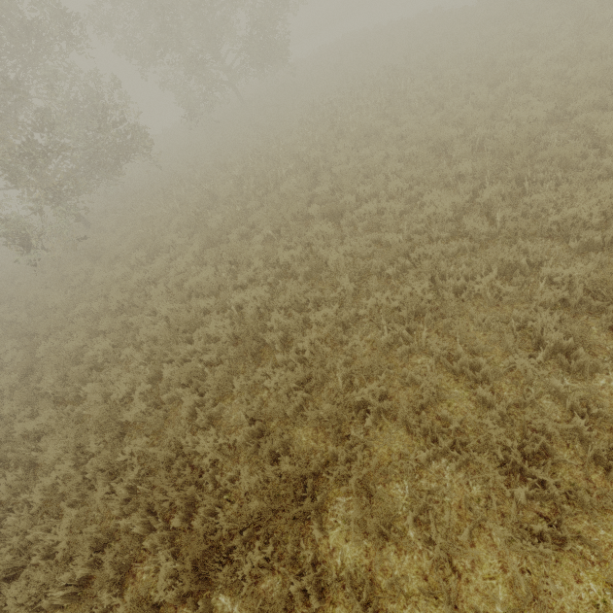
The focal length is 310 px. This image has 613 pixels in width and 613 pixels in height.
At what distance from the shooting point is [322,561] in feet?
12.2

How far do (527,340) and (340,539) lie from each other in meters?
3.77

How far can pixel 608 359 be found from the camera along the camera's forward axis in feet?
13.2

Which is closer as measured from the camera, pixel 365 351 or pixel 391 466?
pixel 391 466

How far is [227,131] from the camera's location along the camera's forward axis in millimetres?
18447

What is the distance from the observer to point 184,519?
456cm

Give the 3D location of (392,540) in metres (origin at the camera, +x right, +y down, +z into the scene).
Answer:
(1.01, 2.73, 3.62)

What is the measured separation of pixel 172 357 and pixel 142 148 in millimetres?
12831

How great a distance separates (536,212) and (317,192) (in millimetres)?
6165

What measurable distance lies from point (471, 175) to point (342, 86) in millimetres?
12403

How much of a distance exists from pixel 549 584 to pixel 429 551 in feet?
3.51

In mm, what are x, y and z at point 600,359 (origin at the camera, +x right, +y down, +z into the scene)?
(3849, 698, 4041)

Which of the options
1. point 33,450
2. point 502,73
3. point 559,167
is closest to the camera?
point 559,167

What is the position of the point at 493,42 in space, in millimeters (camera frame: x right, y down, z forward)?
(7423, -10453, 12274)

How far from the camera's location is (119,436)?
244 inches

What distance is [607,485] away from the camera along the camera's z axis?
3254mm

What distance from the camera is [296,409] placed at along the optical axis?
5084 millimetres

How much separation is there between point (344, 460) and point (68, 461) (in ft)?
17.5

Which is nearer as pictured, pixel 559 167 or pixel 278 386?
pixel 278 386

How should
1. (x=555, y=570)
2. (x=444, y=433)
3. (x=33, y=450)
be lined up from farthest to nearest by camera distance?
(x=33, y=450), (x=444, y=433), (x=555, y=570)

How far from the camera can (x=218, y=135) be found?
19.9 meters

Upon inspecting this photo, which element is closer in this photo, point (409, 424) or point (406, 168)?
point (409, 424)
